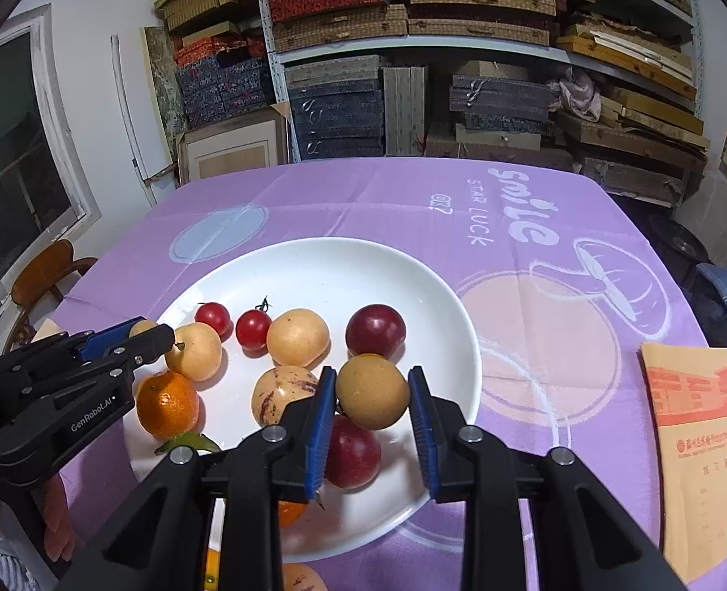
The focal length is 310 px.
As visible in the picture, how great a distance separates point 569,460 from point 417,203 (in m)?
0.379

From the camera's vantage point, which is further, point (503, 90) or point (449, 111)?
point (449, 111)

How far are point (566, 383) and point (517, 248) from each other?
16.8cm

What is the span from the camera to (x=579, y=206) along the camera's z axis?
1.205ft

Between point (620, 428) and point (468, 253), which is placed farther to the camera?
point (468, 253)

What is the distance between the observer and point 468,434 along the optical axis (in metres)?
0.072

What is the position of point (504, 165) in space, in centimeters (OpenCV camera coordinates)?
(26.2, -24.5, 49.4)

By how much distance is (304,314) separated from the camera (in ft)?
0.690

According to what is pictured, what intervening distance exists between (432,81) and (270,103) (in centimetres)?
71.4

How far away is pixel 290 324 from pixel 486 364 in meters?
0.142

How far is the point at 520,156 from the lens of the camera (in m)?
1.010

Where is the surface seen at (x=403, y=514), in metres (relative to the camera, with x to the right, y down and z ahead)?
(0.017, 0.097, 0.111)

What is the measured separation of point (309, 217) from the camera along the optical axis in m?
0.399

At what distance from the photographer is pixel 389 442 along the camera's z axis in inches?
6.54

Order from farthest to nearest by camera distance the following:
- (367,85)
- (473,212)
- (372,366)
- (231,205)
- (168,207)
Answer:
(367,85)
(168,207)
(231,205)
(473,212)
(372,366)

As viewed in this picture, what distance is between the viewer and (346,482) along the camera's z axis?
5.20 inches

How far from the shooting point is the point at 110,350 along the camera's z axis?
0.405 ft

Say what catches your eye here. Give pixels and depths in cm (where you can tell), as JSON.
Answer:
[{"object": "white oval plate", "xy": [326, 261], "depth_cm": 27.6}, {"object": "red plum", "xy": [352, 451], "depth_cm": 13.1}, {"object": "tan round fruit", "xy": [372, 392], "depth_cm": 10.7}, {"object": "tan booklet", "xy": [695, 431]}]
